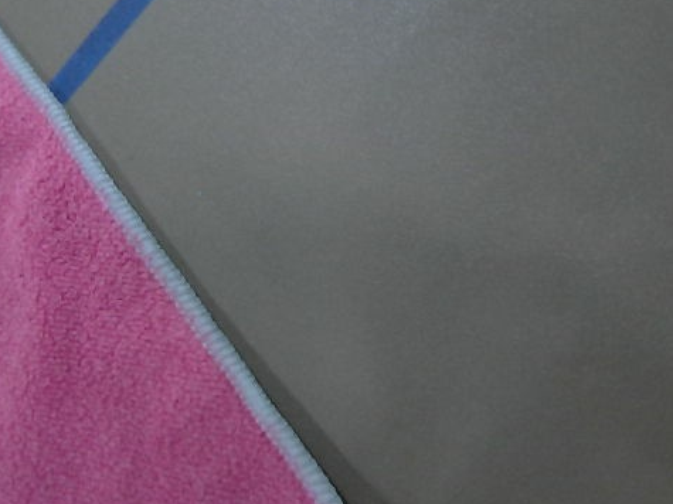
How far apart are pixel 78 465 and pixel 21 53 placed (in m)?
0.134

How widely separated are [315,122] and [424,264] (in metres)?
0.050

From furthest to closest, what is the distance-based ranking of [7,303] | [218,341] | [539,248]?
1. [7,303]
2. [218,341]
3. [539,248]

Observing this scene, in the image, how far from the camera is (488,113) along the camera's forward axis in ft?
0.543

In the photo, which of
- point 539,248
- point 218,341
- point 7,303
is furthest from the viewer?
point 7,303

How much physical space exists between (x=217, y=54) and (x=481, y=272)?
99 mm

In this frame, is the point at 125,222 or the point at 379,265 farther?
the point at 125,222

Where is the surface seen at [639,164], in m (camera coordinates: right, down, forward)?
(0.071, -0.020, 0.154)

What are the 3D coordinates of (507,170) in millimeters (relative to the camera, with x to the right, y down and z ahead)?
(43, -20, 163)

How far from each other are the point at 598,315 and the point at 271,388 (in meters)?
0.085

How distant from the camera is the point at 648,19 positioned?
6.14 inches

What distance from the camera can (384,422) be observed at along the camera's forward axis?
0.167m

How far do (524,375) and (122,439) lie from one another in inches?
4.47

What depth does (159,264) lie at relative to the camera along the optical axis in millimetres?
190

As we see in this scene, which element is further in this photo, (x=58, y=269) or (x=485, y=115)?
(x=58, y=269)

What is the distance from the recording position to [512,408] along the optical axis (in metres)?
0.158

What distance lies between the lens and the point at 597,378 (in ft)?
0.500

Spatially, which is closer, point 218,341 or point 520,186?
point 520,186

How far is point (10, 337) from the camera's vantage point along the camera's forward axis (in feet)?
0.664

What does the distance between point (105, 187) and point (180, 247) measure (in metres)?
0.032

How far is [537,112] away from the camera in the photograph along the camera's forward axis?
0.531 ft

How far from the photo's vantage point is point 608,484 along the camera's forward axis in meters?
0.150

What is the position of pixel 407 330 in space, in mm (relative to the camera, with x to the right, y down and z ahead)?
(18, 20, 167)
